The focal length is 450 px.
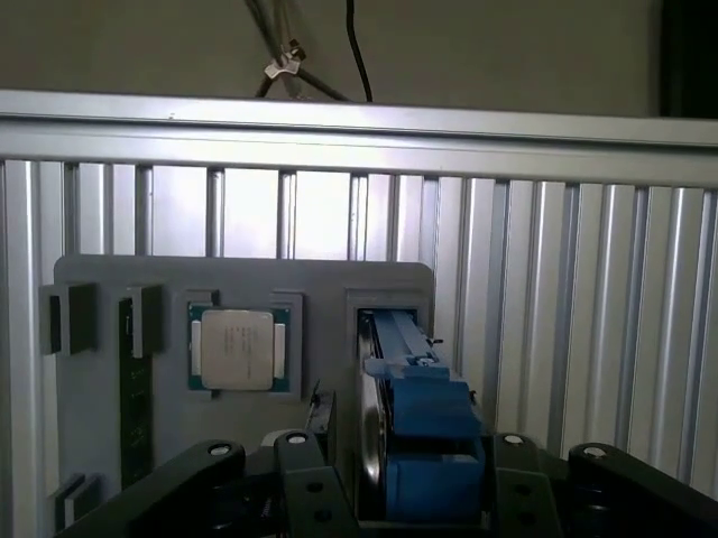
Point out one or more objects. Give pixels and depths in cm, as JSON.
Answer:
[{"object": "disk", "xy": [404, 371], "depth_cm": 11.9}, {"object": "square chip", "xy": [236, 350], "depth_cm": 23.0}]

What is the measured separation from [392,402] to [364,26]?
111.6cm

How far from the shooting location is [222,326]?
229 mm

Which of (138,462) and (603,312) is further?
(603,312)

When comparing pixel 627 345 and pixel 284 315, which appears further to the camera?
pixel 627 345

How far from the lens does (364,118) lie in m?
0.245

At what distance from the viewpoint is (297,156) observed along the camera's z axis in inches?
9.70

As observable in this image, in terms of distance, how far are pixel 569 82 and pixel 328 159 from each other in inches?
41.35

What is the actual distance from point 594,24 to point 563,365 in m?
1.141

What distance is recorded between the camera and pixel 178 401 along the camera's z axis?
241 millimetres

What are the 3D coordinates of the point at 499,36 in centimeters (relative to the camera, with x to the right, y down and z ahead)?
(33.9, -57.4, 105.7)

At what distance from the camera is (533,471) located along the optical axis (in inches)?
3.69

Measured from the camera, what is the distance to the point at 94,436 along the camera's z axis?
0.791 feet

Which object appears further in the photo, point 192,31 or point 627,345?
point 192,31

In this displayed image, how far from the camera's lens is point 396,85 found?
41.22 inches

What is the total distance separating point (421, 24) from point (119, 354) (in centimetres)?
108.0

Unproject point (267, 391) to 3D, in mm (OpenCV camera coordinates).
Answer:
(-49, 63, 239)

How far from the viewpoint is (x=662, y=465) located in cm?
26.1
